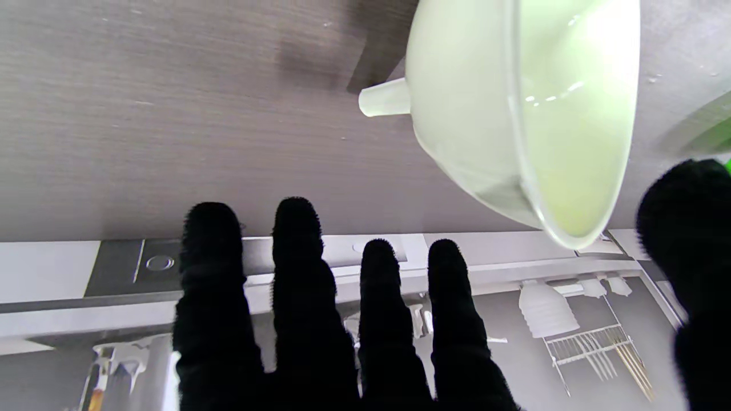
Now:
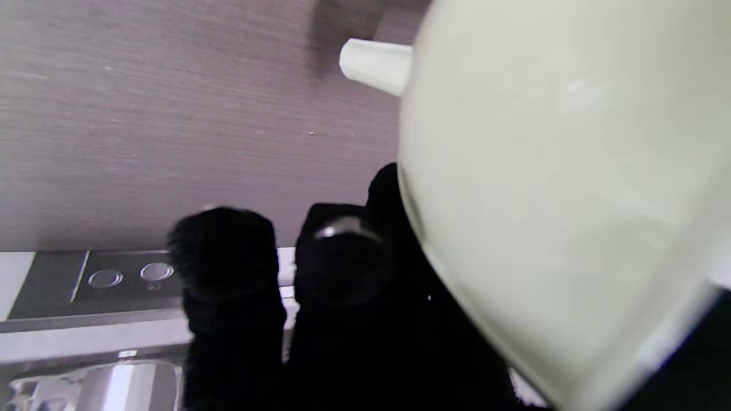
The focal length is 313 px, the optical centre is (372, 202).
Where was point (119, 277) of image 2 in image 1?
[171, 262]
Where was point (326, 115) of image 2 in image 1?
[357, 125]
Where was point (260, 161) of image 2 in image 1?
[300, 161]
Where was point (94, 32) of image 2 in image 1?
[199, 76]
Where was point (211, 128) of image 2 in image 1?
[267, 137]
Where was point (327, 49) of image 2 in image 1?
[362, 79]
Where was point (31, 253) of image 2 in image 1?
[97, 242]
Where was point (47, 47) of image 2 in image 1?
[164, 87]
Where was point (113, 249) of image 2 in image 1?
[167, 237]
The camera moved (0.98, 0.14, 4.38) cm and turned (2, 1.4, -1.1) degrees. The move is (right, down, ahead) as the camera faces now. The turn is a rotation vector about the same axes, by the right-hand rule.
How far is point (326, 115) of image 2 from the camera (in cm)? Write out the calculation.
In image 1: (357, 125)
Lens distortion: small
Without the rotation = (357, 125) rotated by (-2, -1.4, 1.1) degrees = (351, 136)
Disparity in x = 351 − 326 = 25 px
Pixels from centre = 351 − 372 = -21 px
Depth = (focal length × move right − pixels from centre × move ahead) ÷ disparity = (313 × 0.98 − (-21) × 4.38) ÷ 25 = (306.74 − (-91.98)) ÷ 25 = 398.72 ÷ 25 = 15.9 cm
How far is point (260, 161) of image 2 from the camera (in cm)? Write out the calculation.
In image 1: (300, 161)
Lens distortion: small
Without the rotation = (300, 161) rotated by (-2, -1.4, 1.1) degrees = (293, 170)
Disparity in x = 293 − 260 = 33 px
Pixels from centre = 293 − 372 = -79 px
Depth = (focal length × move right − pixels from centre × move ahead) ÷ disparity = (313 × 0.98 − (-79) × 4.38) ÷ 33 = (306.74 − (-346.02)) ÷ 33 = 652.76 ÷ 33 = 19.8 cm
